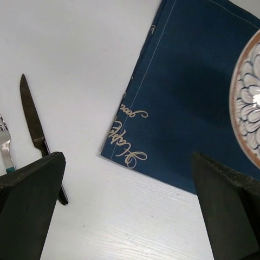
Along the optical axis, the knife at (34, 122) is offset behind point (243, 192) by 10.1 inches.
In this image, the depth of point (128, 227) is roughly 13.7 inches.
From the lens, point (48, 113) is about 13.4 inches away.
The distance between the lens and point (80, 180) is 13.4 inches.
